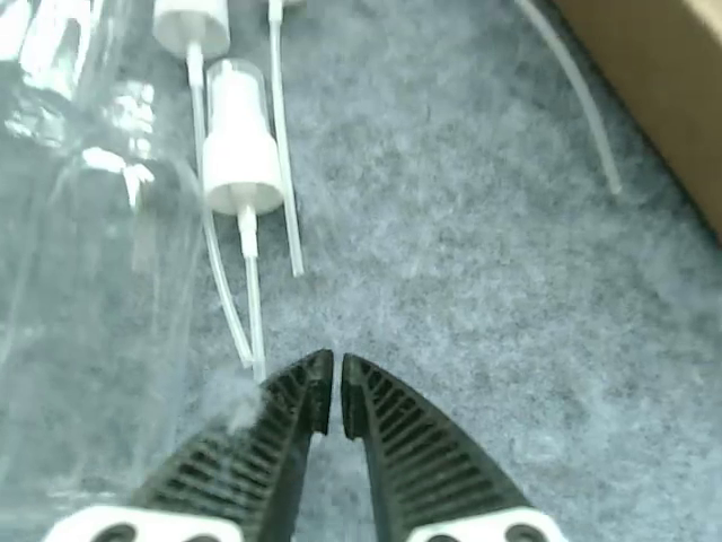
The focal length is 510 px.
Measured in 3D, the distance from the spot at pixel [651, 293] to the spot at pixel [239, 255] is 12.3 cm.
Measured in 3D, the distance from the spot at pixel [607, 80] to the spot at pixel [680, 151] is 3.5 cm.
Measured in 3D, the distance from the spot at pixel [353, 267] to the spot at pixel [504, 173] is 5.6 cm.
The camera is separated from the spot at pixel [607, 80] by 16.6 cm.
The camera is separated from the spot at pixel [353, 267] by 15.4 cm.
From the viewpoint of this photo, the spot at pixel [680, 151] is 14.9 cm away.
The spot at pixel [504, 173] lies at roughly 16.0 cm from the camera.
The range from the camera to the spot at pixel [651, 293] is 15.0 cm.
